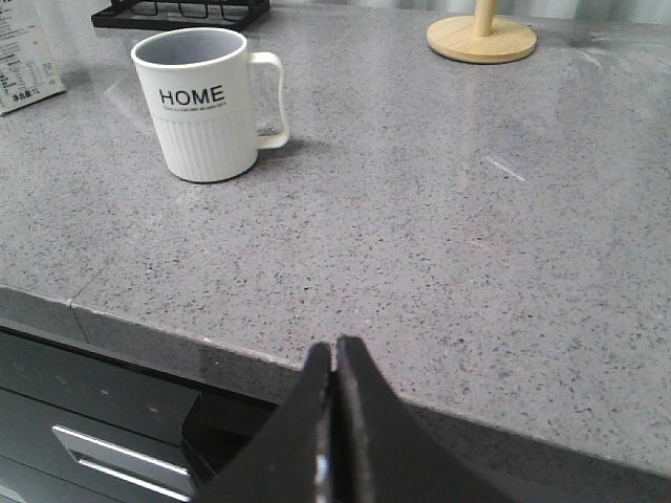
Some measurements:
Of the surface at (274,376) and the surface at (459,219), the camera is farther from the surface at (459,219).
The distance between the lens and the surface at (467,351) is 10.8 inches.
Looking through the camera, the surface at (332,291) is about 12.3 inches away.
